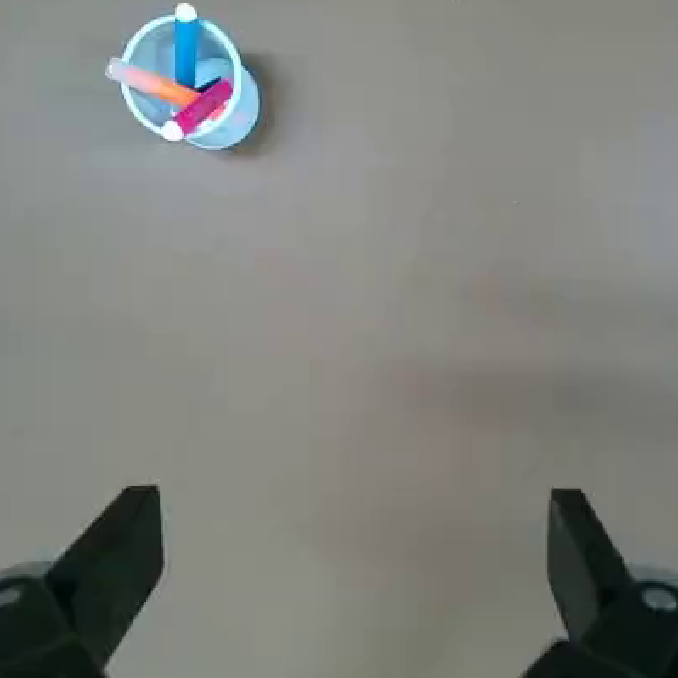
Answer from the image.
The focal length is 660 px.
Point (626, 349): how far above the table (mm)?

0 mm

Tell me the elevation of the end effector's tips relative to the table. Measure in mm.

453 mm

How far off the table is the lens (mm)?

602 mm

